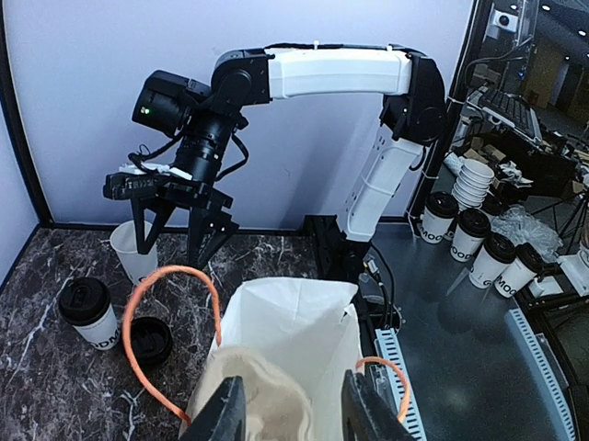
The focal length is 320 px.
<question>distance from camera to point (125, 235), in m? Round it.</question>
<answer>About 0.53 m</answer>
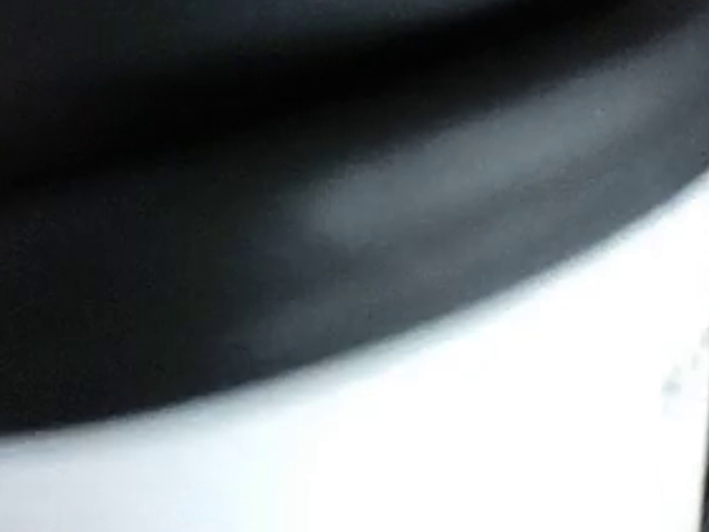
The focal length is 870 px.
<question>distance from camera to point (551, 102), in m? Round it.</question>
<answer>About 0.04 m</answer>
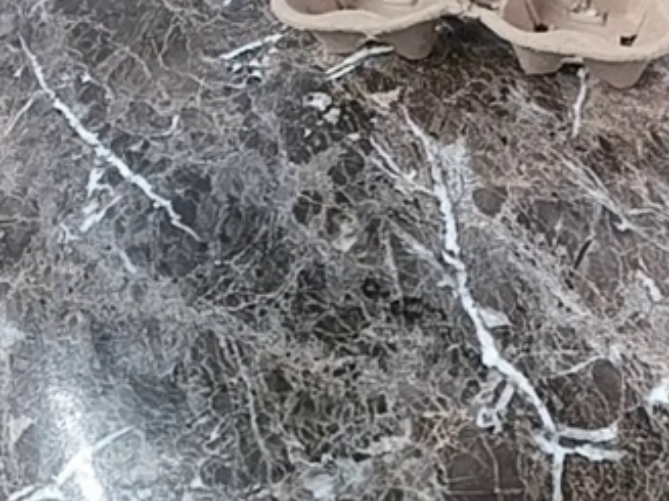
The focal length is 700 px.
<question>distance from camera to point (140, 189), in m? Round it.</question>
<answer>About 0.36 m</answer>
